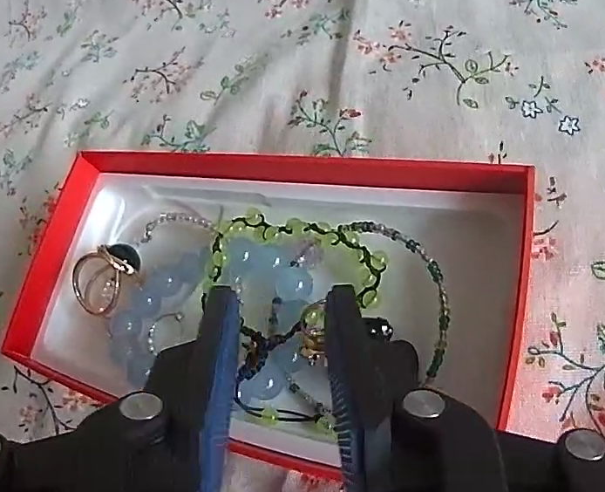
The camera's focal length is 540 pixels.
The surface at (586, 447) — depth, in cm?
7.0
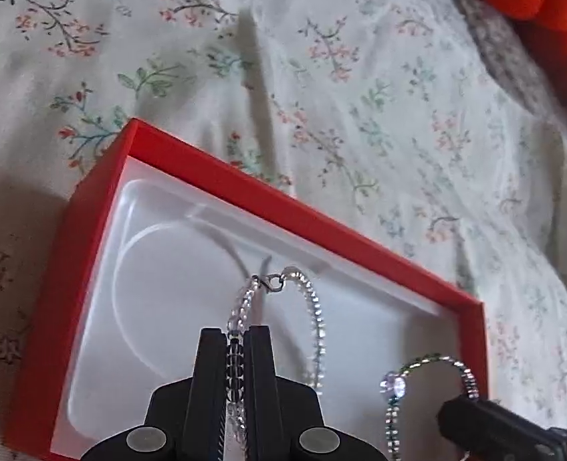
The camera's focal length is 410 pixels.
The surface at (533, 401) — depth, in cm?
34.3
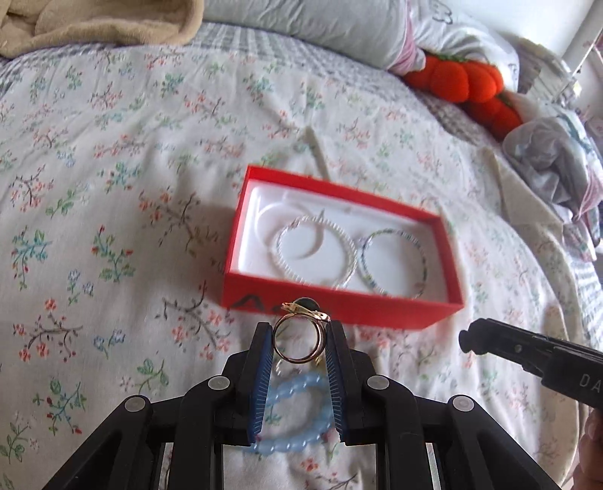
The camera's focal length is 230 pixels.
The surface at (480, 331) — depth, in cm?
14.4
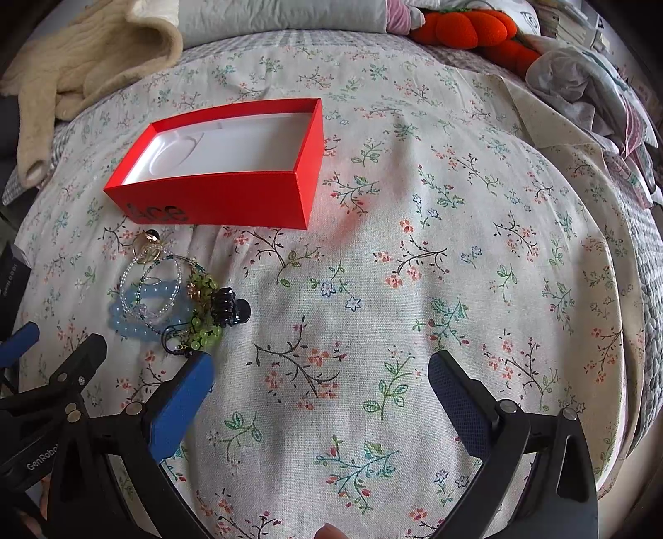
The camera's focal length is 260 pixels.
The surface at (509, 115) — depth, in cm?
28.2
